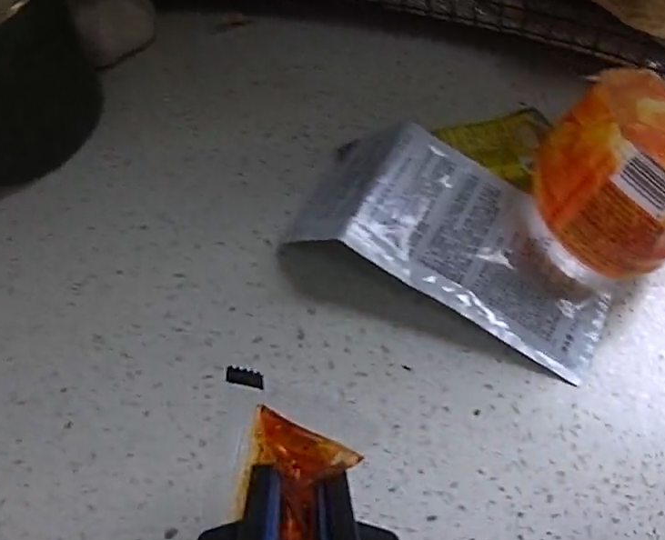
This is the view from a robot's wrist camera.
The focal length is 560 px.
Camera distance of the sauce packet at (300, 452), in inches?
4.6 in.

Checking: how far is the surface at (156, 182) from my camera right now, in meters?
0.235 m.

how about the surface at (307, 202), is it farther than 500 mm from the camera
No.

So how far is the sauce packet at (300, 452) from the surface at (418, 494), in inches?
2.5 in.

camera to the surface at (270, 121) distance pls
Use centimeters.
25.1 cm.

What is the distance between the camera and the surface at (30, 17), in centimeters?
19.1 cm.

